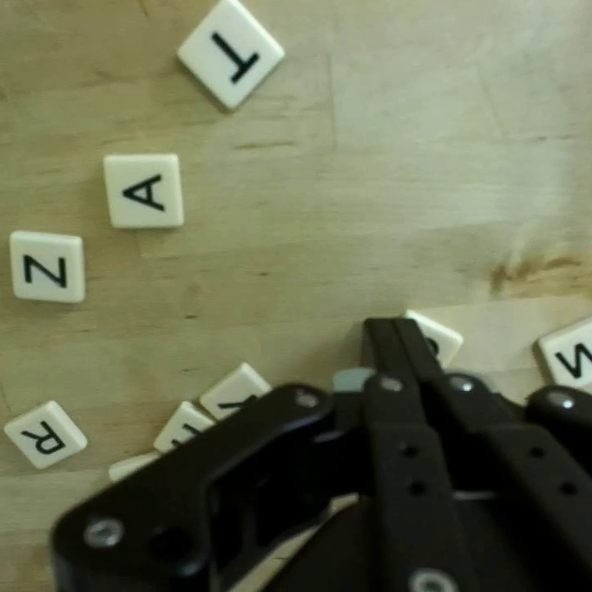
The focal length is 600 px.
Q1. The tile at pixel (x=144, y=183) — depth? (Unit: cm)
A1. approx. 15.5 cm

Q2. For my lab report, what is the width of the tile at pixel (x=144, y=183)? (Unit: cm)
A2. approx. 1.9 cm

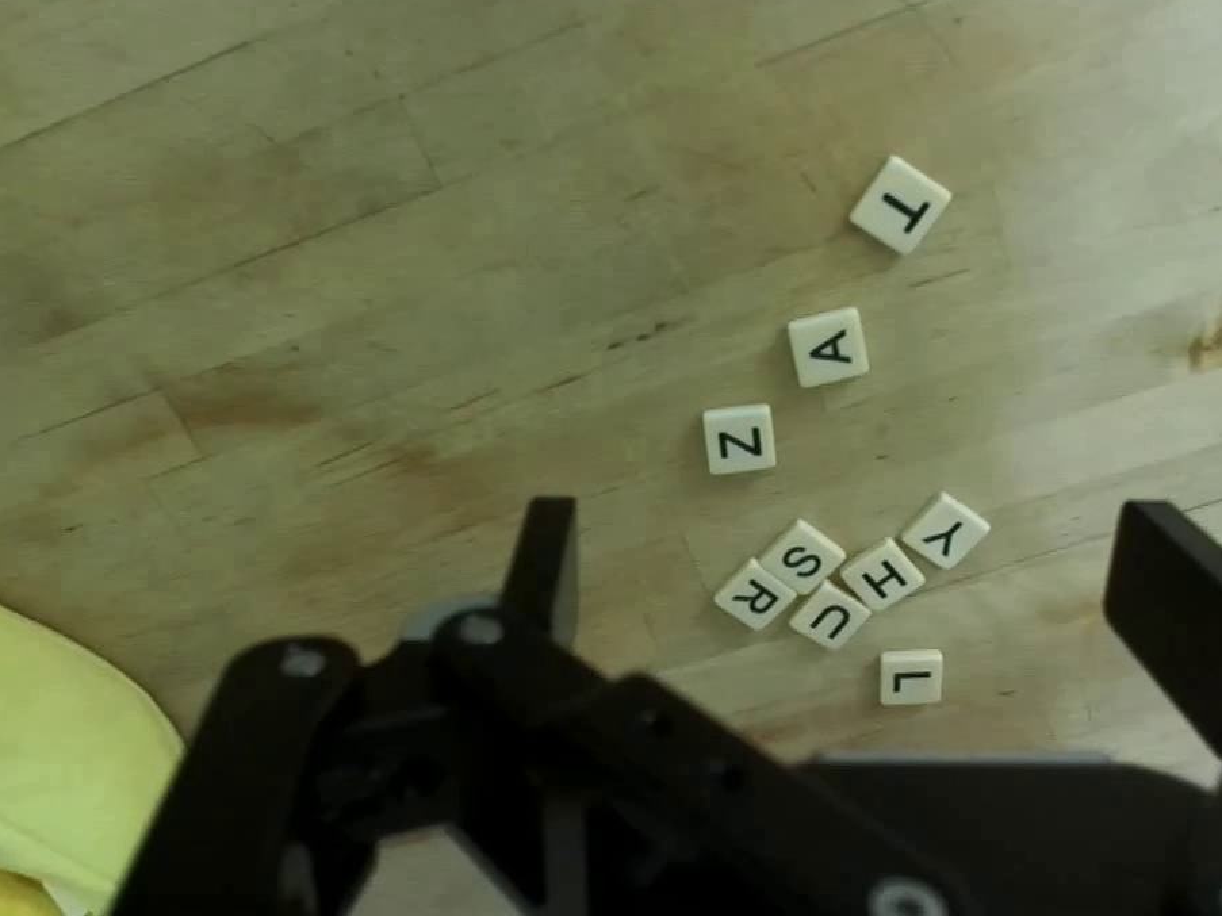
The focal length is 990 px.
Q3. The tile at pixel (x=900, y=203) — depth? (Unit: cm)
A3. approx. 24.7 cm

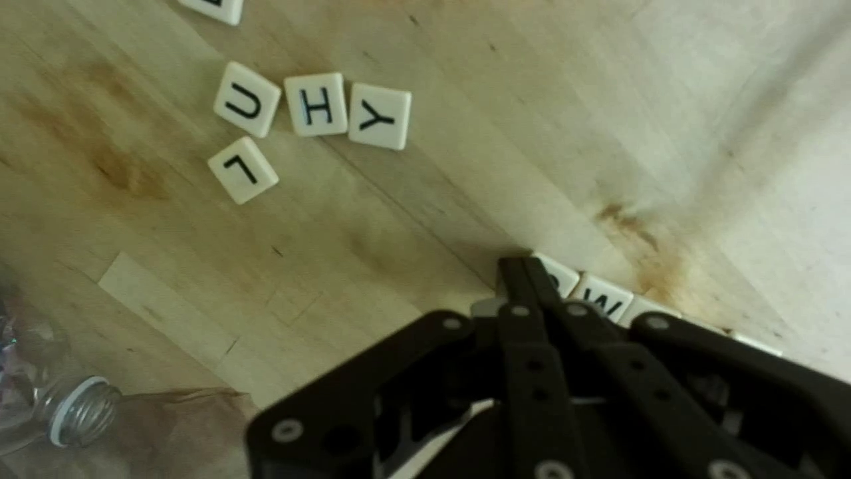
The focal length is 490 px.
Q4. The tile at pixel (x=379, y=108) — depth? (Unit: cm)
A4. approx. 15.5 cm

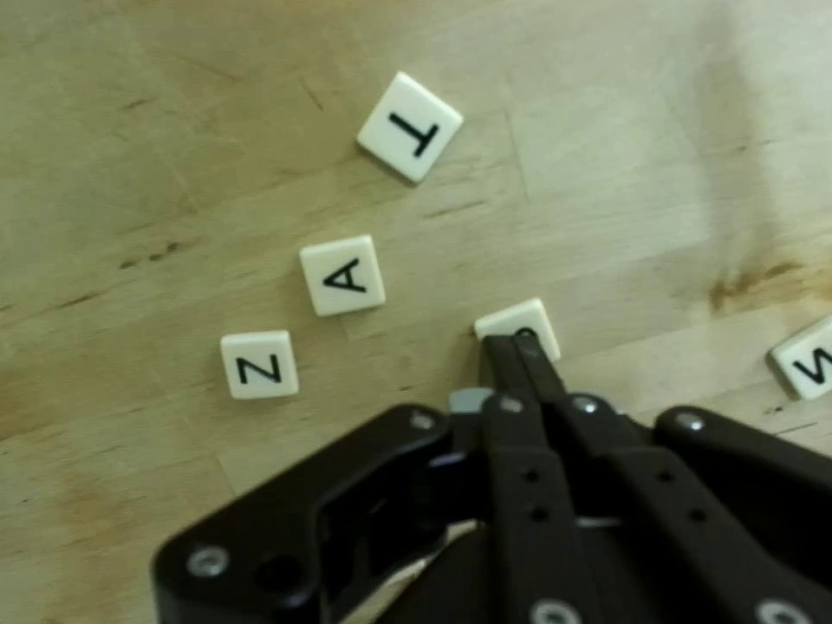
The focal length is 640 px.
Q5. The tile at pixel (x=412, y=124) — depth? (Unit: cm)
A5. approx. 14.8 cm

